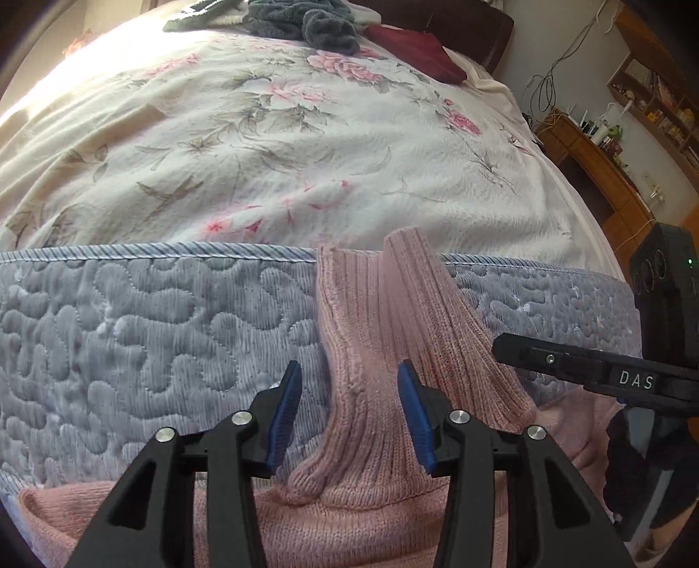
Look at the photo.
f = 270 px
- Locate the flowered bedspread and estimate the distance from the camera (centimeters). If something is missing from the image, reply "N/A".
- x=261, y=144, 19.3 cm
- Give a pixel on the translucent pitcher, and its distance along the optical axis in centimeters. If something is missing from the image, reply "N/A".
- N/A
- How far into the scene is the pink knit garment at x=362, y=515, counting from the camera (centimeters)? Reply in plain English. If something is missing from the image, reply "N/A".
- From the viewpoint of this photo, the pink knit garment at x=362, y=515 is 9.1 cm away.
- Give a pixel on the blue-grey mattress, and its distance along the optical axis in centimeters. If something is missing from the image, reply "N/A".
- x=130, y=331, 10.4 cm
